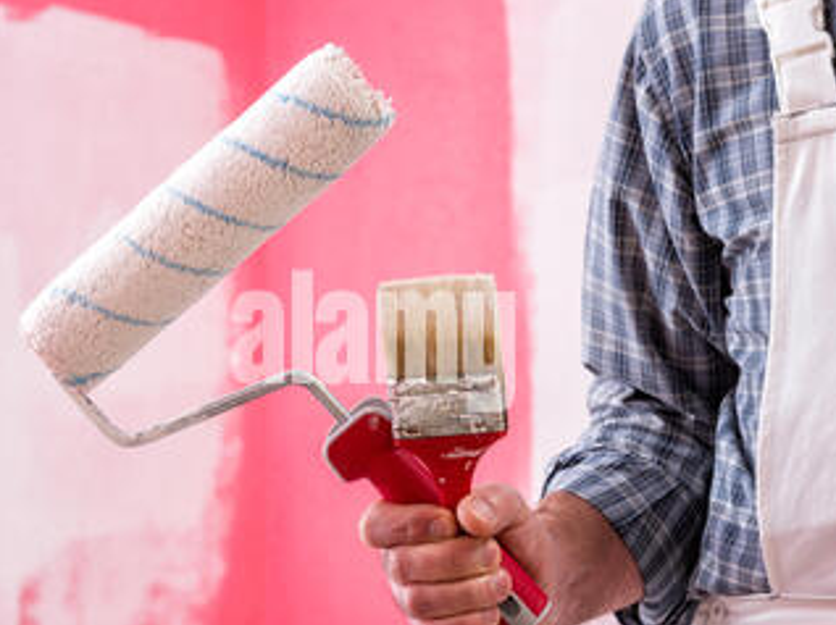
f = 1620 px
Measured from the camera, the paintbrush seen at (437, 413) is 86 cm away.
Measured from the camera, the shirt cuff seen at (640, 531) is 106 cm away.
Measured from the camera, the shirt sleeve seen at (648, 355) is 111 cm away.
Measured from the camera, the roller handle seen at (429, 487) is 88 cm away.
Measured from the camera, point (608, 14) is 149 cm away.
